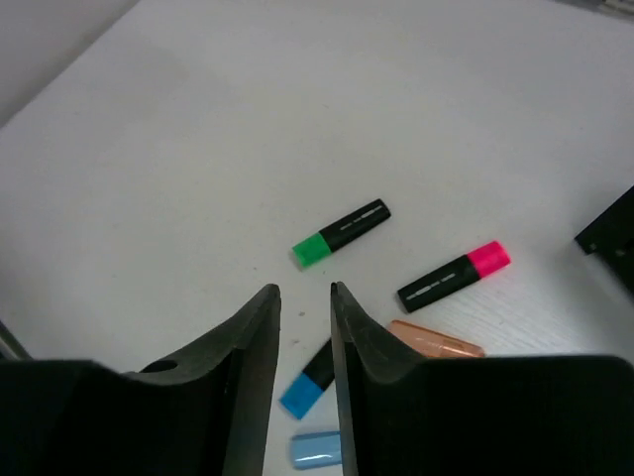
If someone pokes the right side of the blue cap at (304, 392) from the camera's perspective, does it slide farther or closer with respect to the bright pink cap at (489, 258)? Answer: Farther.
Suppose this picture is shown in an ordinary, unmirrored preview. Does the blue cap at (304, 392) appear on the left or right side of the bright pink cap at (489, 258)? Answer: Left.
